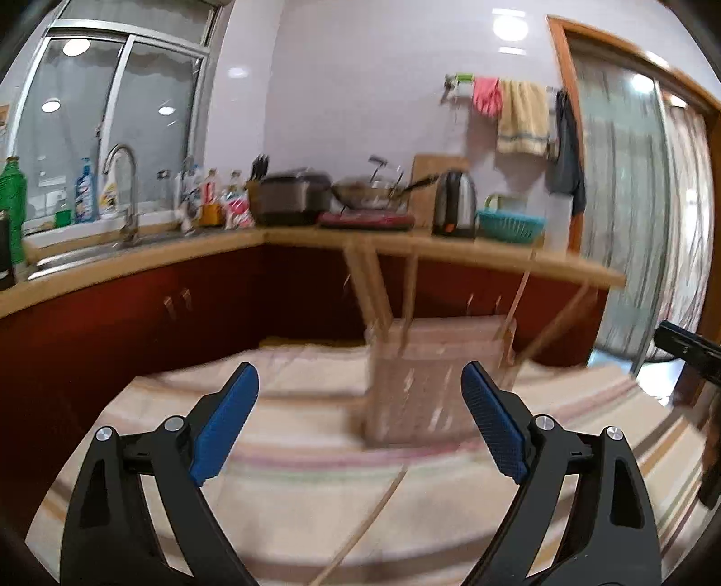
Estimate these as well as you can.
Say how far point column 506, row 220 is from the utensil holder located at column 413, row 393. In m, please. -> 0.808 m
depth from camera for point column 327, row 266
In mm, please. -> 847 mm
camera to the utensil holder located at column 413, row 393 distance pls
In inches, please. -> 10.5 in
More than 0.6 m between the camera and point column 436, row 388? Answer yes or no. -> no
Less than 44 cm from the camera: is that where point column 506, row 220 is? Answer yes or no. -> no
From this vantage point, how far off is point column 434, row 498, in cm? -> 22.4 cm
